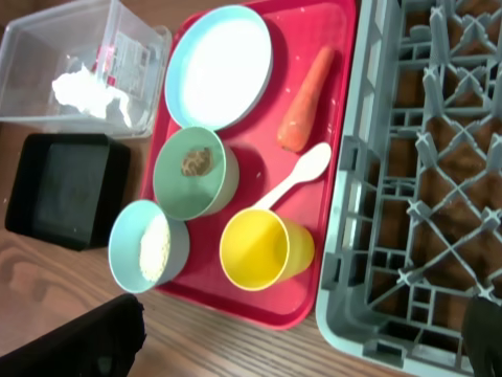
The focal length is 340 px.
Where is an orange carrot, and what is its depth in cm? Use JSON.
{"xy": [295, 129], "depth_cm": 37.6}
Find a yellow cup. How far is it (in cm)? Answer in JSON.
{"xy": [267, 244], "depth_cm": 36.9}
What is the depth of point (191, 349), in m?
0.431
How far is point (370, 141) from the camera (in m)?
0.308
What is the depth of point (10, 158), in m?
0.730
